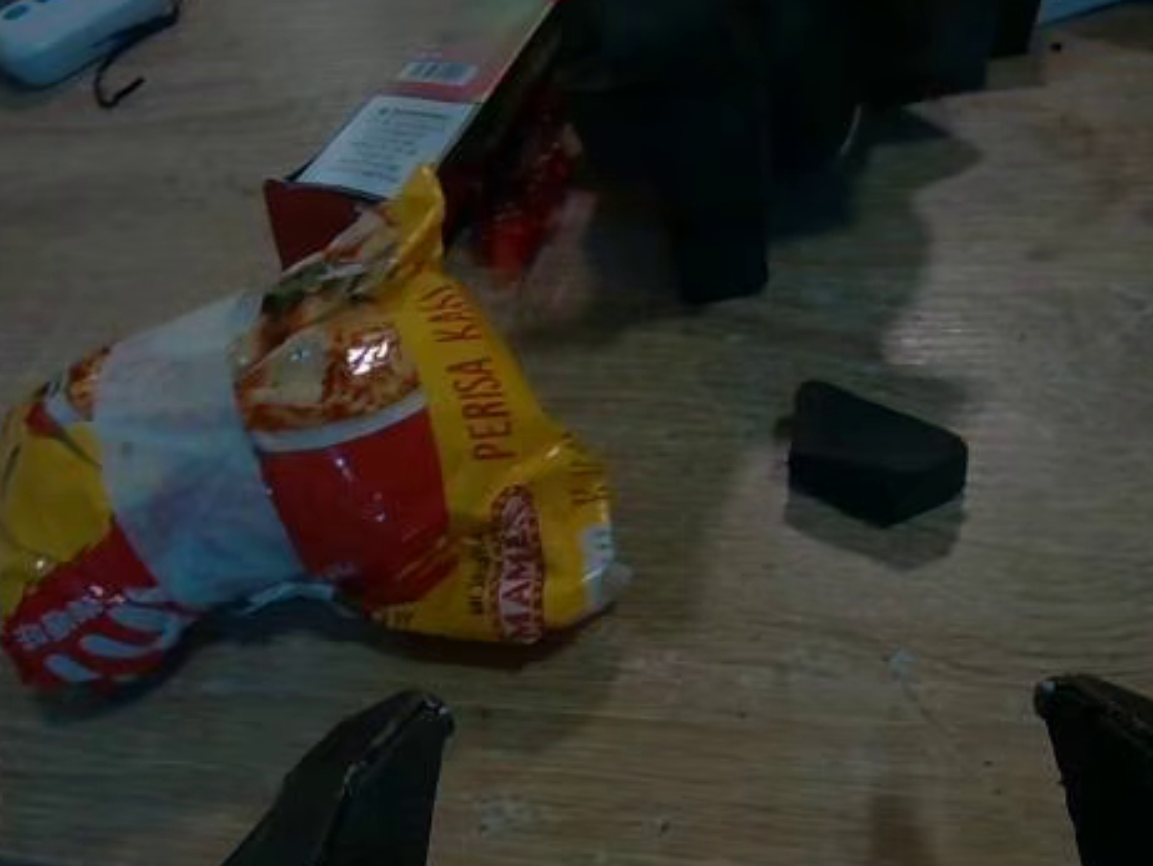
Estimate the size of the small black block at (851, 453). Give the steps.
Actual size ≈ 3.1 cm
Edge pixels: (789, 429), (956, 495)
Apparent size = sqrt((956 - 789)^2 + (495 - 429)^2) = 180 px
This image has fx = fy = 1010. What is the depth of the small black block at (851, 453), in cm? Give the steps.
Distance from the camera = focal length * actual size / apparent size = 1010 * 3.1 / 180 = 17.4 cm
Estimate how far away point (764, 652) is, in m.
0.165
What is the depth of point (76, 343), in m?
0.239
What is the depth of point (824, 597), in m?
0.170
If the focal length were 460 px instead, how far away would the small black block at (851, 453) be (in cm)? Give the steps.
Distance from the camera = focal length * actual size / apparent size = 460 * 3.1 / 180 = 7.9 cm
